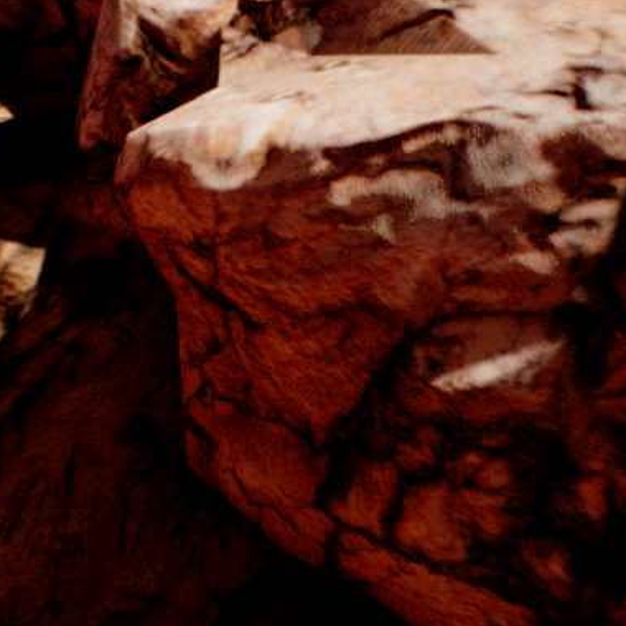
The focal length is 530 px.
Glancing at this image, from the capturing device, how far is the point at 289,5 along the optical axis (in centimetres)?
1001

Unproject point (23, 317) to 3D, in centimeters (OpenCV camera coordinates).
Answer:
(-568, 2, 1058)

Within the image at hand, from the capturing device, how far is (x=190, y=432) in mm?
9374

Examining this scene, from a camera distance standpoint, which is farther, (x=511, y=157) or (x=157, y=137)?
(x=157, y=137)

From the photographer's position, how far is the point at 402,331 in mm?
6256

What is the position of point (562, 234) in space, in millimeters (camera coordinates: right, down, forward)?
(2683, -859, 5531)

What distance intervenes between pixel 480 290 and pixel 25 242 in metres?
9.56

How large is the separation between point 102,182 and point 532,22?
8677 millimetres

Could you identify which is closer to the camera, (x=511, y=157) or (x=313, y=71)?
(x=511, y=157)

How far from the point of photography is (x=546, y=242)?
5.54 meters

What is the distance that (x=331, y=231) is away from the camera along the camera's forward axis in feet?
19.5

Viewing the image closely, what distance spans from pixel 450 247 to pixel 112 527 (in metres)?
7.10

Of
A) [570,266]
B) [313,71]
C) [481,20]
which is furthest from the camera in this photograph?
[313,71]

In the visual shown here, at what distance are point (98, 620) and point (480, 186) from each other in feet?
26.4

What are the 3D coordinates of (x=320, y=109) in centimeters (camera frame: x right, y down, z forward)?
(11, -271, 671)

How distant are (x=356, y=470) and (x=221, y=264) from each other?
3255 mm

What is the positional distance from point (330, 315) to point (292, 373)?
1.21 metres

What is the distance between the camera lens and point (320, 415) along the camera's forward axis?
24.7 ft

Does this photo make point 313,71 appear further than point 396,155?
Yes

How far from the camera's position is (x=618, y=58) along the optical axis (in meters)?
6.67

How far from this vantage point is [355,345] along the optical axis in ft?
21.0

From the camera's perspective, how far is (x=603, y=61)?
667 cm

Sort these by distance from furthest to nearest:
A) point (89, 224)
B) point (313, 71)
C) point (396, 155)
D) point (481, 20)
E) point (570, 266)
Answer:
point (89, 224) → point (313, 71) → point (481, 20) → point (396, 155) → point (570, 266)
